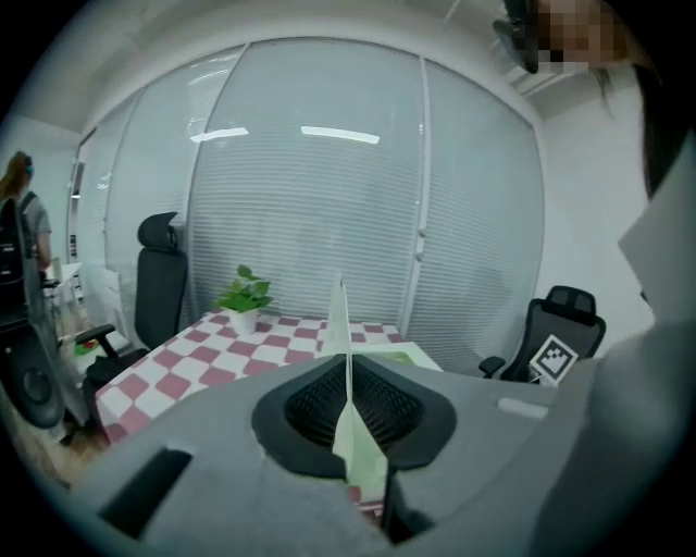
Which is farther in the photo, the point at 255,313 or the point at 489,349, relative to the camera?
the point at 489,349

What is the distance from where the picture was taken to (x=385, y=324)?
713 millimetres

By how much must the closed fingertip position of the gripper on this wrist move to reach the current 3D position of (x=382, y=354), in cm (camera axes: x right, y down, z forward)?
(8.1, 15.9, 30.9)

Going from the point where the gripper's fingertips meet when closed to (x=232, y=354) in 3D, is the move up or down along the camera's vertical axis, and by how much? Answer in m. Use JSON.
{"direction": "down", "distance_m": 0.169}

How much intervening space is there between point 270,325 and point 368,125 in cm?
95.3

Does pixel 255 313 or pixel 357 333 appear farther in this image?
pixel 357 333

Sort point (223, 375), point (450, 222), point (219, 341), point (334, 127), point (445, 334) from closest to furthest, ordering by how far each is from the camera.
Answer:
point (223, 375) → point (219, 341) → point (334, 127) → point (450, 222) → point (445, 334)

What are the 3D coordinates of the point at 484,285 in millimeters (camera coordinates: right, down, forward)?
(761, 51, 773)

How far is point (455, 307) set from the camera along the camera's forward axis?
2.541ft

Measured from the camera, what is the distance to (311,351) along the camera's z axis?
470 mm

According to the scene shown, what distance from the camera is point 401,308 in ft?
2.45

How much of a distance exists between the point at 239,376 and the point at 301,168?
0.75 m

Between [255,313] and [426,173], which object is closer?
[255,313]

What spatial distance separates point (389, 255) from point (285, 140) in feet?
2.22

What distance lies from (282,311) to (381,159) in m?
0.80

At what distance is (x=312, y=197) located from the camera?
24.51 inches

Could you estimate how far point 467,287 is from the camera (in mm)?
763

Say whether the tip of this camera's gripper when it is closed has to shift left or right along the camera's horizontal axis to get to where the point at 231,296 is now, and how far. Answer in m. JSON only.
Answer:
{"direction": "left", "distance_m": 0.381}

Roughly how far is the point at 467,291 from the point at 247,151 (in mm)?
1259

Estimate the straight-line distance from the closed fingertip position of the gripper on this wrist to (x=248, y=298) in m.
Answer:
0.48

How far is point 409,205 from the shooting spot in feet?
2.19

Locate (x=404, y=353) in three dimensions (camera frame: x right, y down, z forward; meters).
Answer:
(0.151, 0.212, 0.417)

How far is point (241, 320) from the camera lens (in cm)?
46.8

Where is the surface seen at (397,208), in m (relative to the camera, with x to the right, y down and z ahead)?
(0.207, -0.295, 0.665)

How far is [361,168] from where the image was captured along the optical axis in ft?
2.03

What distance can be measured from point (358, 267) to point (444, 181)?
59.2 centimetres

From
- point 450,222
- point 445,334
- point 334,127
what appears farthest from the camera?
point 445,334
